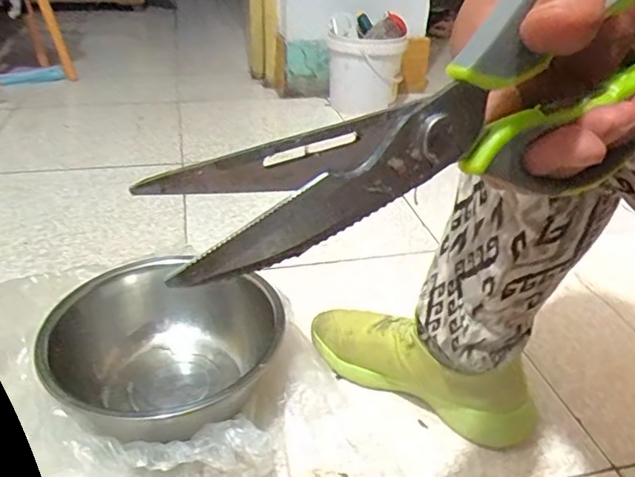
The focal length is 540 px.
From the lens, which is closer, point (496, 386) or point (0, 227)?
point (496, 386)

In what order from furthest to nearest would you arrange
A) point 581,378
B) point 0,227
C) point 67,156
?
point 67,156, point 0,227, point 581,378

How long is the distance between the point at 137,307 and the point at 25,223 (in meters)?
0.383

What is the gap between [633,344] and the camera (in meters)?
0.701

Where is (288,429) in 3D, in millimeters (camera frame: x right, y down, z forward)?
(-30, 194, 550)

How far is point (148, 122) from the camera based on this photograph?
1281 mm

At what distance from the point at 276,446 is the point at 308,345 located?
0.447ft

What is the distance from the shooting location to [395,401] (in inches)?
23.50

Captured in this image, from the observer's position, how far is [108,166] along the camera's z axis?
3.536ft

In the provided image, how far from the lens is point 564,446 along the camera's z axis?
1.847ft

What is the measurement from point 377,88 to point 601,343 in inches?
35.57

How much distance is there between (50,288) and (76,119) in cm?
78.5

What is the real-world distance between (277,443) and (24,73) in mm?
1468

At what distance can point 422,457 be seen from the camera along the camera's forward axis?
54.2 cm

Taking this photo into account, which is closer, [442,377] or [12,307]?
[442,377]

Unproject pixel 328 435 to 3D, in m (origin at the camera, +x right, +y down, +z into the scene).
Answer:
(0.011, 0.200, 0.550)

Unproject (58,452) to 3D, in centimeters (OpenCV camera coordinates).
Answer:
(-24.4, 20.2, 51.0)

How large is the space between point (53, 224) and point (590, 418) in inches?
32.33

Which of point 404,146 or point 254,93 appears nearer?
point 404,146

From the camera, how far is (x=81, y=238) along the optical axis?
84.8cm

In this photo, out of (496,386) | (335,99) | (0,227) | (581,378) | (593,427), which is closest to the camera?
(496,386)

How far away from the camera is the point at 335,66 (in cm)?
135.9

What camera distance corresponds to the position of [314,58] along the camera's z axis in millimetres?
1528
